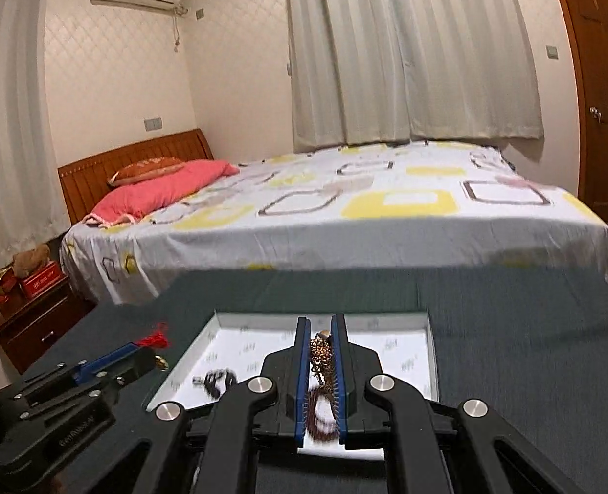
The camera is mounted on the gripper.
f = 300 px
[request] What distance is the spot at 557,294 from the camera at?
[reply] 0.36 meters
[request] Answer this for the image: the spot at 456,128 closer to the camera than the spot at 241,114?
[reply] Yep
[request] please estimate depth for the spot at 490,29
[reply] 1.20 meters
